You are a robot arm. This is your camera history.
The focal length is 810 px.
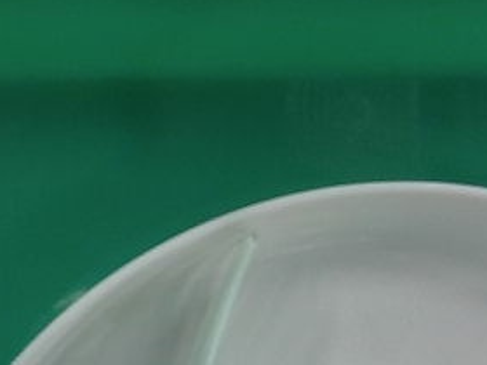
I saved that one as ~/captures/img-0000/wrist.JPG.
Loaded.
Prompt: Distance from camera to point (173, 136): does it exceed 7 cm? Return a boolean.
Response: true

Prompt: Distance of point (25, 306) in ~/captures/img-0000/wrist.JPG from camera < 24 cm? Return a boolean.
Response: true

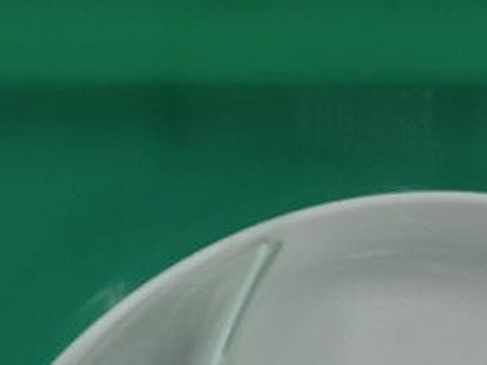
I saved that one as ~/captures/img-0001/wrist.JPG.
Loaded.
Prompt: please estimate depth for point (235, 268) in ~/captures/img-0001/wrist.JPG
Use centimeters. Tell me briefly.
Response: 14.1 cm, roughly.

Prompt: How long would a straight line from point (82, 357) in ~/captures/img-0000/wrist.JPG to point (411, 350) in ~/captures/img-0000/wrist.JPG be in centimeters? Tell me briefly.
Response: approx 6.4 cm

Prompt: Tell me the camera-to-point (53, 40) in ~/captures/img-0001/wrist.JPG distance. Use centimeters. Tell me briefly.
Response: The depth is 14.1 cm.

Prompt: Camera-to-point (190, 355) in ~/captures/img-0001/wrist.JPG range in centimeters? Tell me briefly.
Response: Maybe 14.7 cm.

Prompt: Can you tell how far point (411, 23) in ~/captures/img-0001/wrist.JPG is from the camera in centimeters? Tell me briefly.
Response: 14.5 cm.

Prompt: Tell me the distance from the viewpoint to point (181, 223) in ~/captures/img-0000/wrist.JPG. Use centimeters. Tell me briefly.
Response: Somewhere near 16.1 cm.

